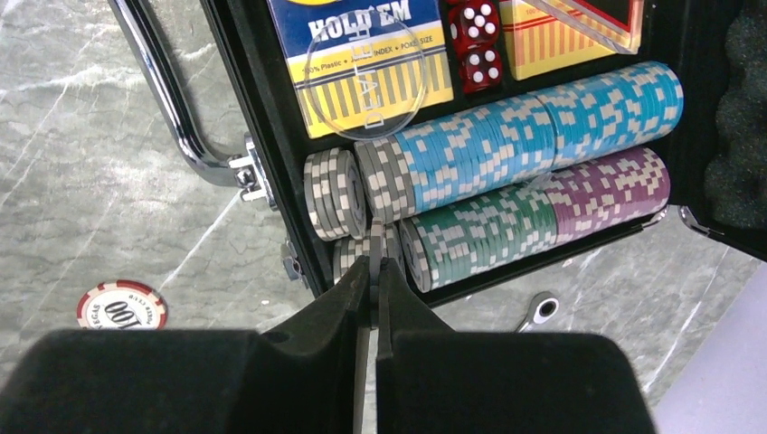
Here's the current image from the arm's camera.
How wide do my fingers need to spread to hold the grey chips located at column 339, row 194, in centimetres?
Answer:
I'd estimate 2.5 cm.
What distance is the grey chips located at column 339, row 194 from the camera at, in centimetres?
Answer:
About 16.0 cm.
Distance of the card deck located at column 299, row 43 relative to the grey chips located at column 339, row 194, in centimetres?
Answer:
Just about 6.0 cm.
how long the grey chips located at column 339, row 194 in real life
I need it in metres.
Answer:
It measures roughly 0.038 m.
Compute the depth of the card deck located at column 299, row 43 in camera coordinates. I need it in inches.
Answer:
Somewhere near 5.9 in.
